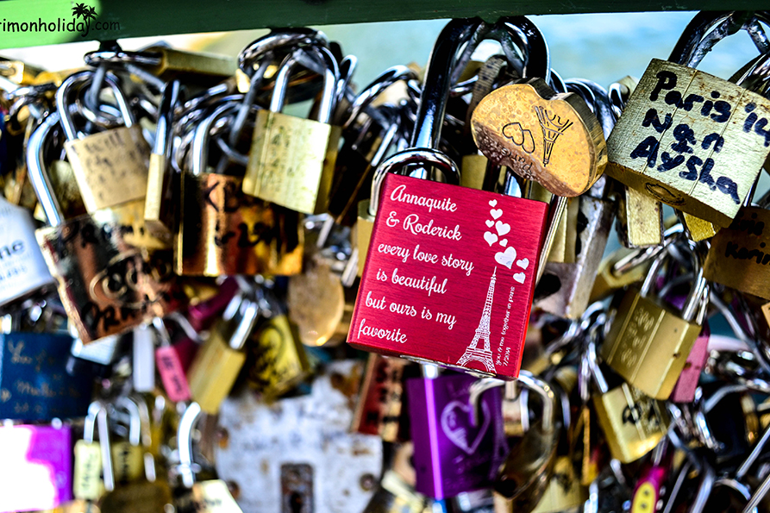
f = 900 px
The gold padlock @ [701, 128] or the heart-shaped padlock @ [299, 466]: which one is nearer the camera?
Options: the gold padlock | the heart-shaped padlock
the gold padlock
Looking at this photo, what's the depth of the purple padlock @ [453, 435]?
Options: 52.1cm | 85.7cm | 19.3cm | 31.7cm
31.7cm
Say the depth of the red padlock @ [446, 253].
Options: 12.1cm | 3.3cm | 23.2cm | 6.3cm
23.2cm
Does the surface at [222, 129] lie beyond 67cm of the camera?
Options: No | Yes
No
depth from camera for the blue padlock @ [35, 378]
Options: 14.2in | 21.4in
14.2in
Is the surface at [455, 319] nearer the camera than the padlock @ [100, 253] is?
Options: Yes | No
Yes
